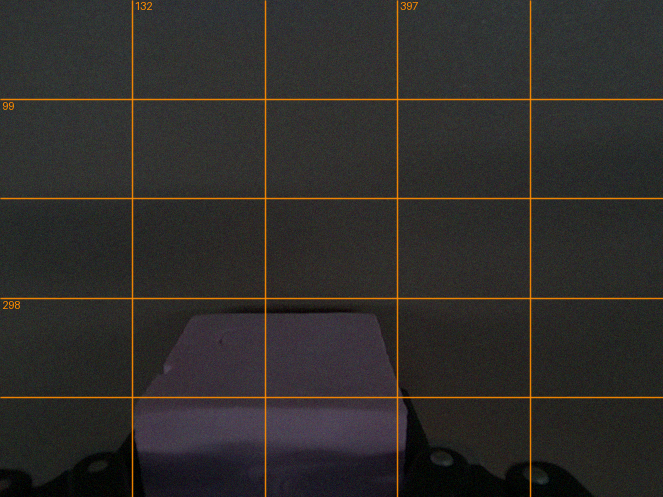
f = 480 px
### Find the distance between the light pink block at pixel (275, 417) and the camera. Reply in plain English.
The light pink block at pixel (275, 417) has a depth from the camera of 11.0 centimeters.

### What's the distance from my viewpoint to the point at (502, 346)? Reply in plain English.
The point at (502, 346) appears at a camera distance of 18.4 centimeters.

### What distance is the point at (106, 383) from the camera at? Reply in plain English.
Relative to the camera, the point at (106, 383) sits at a depth of 18.8 centimeters.

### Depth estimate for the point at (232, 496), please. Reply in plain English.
The range from the camera to the point at (232, 496) is 11.4 centimeters.

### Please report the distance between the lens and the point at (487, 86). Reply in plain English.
The z-distance from the camera to the point at (487, 86) is 15.9 centimeters.

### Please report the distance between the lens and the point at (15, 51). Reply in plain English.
The image puts the point at (15, 51) at a depth of 15.4 centimeters.

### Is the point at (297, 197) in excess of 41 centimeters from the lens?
no

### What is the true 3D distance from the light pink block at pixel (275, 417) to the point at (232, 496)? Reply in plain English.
Straight-line distance, the light pink block at pixel (275, 417) to the point at (232, 496): 2.3 centimeters.

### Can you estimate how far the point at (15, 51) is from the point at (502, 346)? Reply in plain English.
Measured in 3D, the distance from the point at (502, 346) to the point at (15, 51) is 20.1 centimeters.

